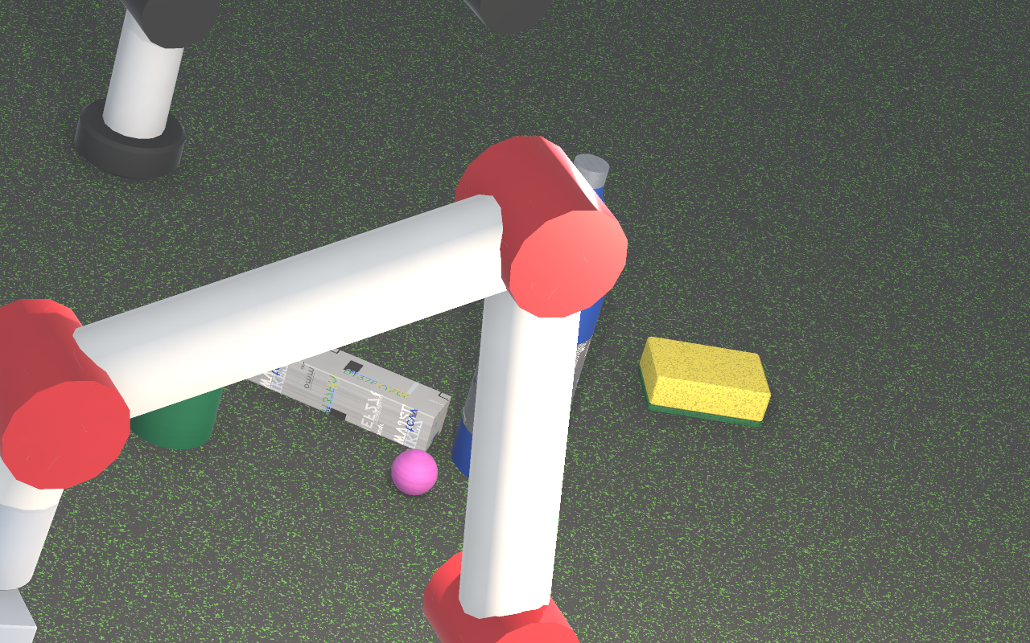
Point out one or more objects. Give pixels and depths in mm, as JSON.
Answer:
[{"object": "sponge", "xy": [703, 382], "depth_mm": 3277}]

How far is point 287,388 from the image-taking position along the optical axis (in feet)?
10.314

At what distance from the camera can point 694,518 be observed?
3150 mm

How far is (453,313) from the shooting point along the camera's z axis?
334.3cm

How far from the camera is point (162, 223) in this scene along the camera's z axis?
10.973 ft

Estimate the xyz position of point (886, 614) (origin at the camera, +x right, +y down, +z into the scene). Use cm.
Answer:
(32.2, 25.4, 309.9)

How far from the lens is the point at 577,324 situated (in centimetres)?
245.4

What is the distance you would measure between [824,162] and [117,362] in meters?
1.612

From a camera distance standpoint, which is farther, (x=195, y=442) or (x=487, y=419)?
(x=195, y=442)

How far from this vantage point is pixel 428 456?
3054 mm

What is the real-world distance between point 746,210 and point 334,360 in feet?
2.204

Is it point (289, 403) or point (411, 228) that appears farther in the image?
point (289, 403)

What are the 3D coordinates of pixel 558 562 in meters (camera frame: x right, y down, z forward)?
(0.037, 0.205, 3.038)

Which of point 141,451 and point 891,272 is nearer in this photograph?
point 141,451

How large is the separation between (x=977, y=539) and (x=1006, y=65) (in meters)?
1.032

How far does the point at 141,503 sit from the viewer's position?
2.954m

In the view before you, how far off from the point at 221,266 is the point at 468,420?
0.339 meters

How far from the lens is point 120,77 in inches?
132.84
